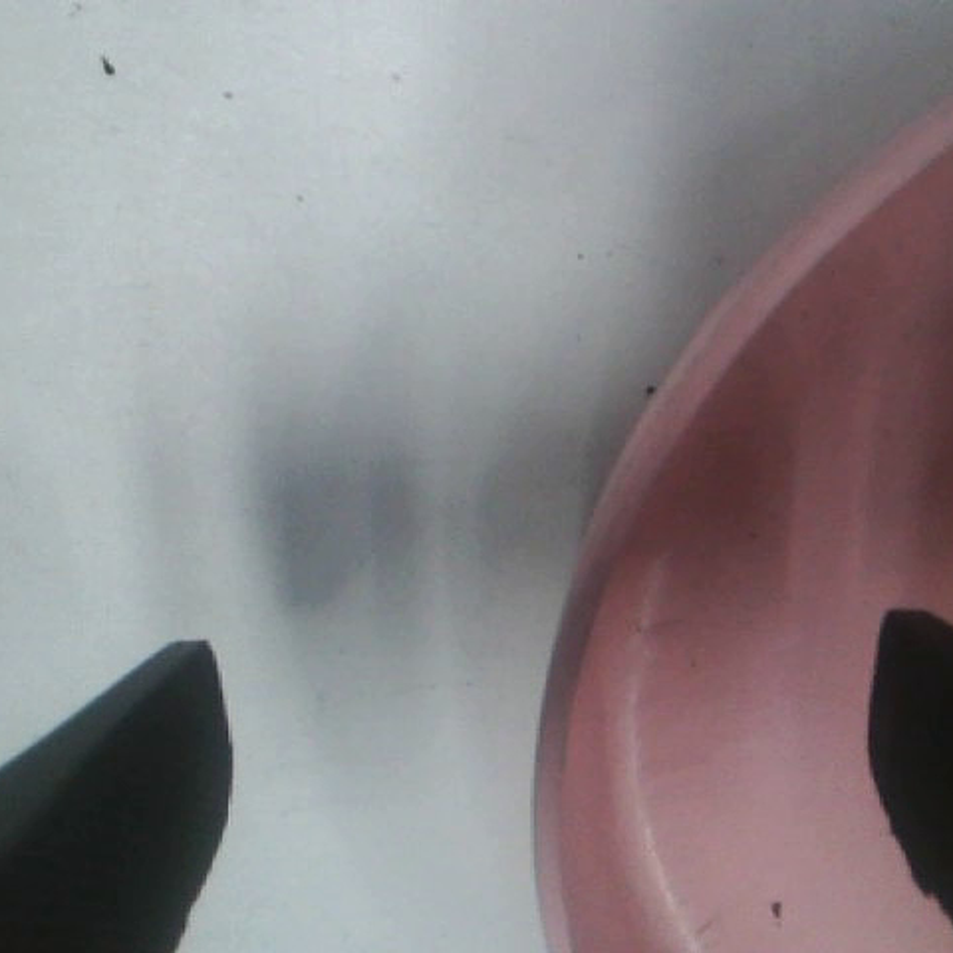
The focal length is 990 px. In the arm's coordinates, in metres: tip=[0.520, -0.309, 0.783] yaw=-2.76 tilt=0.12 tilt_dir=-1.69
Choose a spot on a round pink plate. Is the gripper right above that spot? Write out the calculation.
Round pink plate: at (594, 539)
Where the gripper would land: (523, 642)
Gap right in the image ≈ 0.009 m
Gap up in the image ≈ 0.016 m
Image right, in the arm's axes = (cos(yaw), sin(yaw)) = (cos(-2.76), sin(-2.76)) = (-0.928, -0.372)
Image up, in the arm's axes = (-sin(yaw), cos(yaw)) = (0.372, -0.928)
Move = gap right × image right + gap up × image up = 0.009 × (-0.928, -0.372) + 0.016 × (0.372, -0.928) = (-0.002, -0.018) m
Goal = tip + move = (0.520, -0.309) + (-0.002, -0.018) = (0.518, -0.327) m
Distance to move = √((-0.002)² + (-0.018)²) = 0.018 m
Lined up (within 0.02 m)? 0.018 < 0.02, so yes
